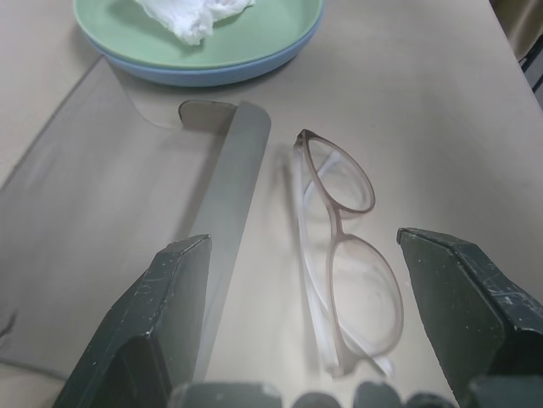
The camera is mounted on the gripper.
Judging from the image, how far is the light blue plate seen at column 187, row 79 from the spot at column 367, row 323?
Looks like 171 millimeters.
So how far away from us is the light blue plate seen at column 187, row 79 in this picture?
Roughly 207 millimeters from the viewpoint.
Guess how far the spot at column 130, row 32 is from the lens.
I'd say 244 millimeters.
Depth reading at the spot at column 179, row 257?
76 millimeters from the camera.
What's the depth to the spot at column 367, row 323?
Roughly 144 millimeters.
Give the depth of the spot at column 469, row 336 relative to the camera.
Close to 68 millimeters.
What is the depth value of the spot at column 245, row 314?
149 millimeters, roughly.
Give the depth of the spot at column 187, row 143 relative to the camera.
The depth is 203 millimeters.
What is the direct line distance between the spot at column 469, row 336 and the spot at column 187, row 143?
About 176 millimeters.
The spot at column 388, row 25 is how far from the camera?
I'd say 284 millimeters.
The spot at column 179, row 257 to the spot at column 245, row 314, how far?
My estimate is 82 millimeters.
